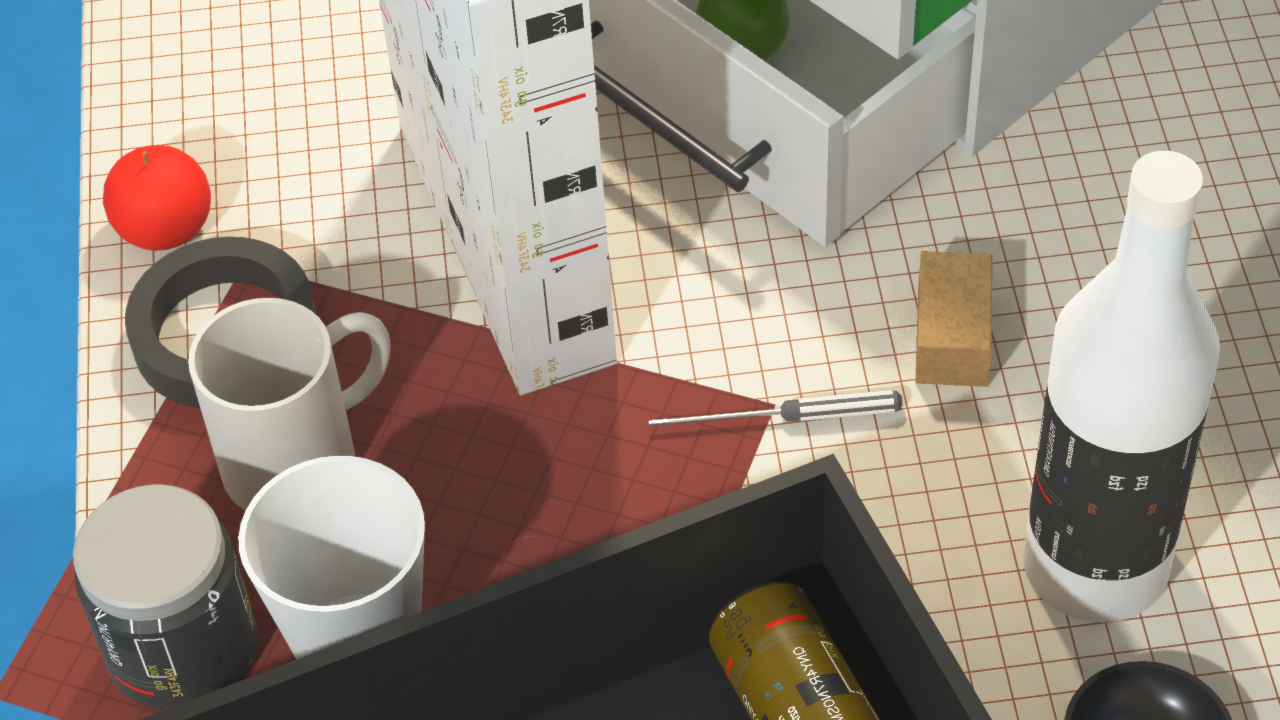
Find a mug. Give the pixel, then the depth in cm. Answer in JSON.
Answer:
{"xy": [272, 370], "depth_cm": 138.7}

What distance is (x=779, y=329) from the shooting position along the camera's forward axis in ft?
4.730

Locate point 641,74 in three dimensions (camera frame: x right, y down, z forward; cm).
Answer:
(0.1, -16.7, 150.6)

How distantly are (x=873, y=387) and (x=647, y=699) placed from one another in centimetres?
23.2

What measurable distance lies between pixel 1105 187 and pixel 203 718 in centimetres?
62.8

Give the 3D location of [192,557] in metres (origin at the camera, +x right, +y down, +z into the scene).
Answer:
(-0.216, 0.095, 1.244)

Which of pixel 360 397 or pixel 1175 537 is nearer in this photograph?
pixel 1175 537

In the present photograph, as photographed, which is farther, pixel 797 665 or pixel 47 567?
pixel 47 567

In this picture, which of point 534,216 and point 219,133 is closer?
point 534,216

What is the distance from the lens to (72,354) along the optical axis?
2.368 metres

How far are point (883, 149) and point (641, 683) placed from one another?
348 mm

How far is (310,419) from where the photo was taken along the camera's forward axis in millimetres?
1321

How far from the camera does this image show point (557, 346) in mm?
1398

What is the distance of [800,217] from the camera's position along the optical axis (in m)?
1.466

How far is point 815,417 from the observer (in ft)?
4.577

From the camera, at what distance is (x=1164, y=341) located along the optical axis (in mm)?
1154

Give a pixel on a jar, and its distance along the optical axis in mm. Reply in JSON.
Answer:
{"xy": [164, 596], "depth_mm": 1231}

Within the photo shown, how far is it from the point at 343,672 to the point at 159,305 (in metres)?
0.341

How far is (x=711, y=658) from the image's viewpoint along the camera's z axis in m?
1.310
